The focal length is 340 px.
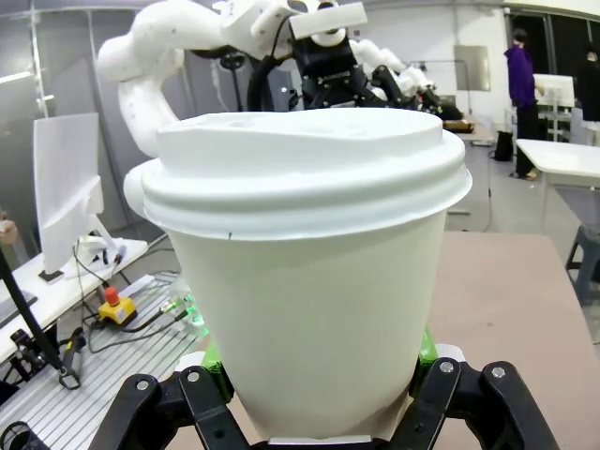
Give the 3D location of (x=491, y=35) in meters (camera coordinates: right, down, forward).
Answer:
(3.168, -3.260, 4.336)

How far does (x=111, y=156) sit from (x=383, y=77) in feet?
10.32

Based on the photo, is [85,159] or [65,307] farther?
[85,159]

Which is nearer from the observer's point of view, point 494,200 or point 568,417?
point 568,417

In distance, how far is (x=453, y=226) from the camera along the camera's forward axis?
2667mm

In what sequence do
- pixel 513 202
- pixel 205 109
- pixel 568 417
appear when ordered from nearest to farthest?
pixel 568 417 → pixel 513 202 → pixel 205 109

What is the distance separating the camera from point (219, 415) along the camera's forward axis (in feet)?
0.27

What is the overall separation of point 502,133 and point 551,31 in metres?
2.16

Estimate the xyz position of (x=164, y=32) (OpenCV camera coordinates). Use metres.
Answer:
(-0.264, -0.390, 0.550)

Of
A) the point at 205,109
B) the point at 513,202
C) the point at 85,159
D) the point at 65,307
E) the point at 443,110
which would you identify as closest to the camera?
the point at 65,307

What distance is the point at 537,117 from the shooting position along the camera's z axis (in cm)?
322.6

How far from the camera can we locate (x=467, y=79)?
480.8cm

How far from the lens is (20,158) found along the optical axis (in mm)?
1929

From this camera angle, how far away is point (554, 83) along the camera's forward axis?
10.782ft

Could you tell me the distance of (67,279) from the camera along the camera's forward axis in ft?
2.79

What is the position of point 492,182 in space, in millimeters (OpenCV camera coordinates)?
(2248, -585, 3522)

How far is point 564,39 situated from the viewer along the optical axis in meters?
3.58

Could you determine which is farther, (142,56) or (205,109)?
(205,109)

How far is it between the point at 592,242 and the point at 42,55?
4.04m

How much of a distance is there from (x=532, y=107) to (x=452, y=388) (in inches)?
172.41

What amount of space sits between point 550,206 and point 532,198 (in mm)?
217

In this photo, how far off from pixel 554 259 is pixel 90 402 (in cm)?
99.1

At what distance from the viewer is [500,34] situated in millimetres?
4255
